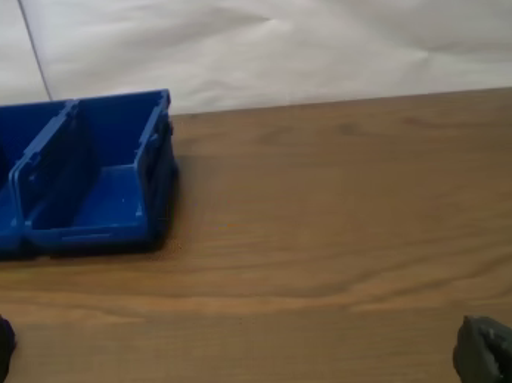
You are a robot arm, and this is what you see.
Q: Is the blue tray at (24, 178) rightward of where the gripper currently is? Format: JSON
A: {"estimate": false}
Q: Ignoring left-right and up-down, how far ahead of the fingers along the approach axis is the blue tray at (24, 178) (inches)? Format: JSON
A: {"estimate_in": 9.8}
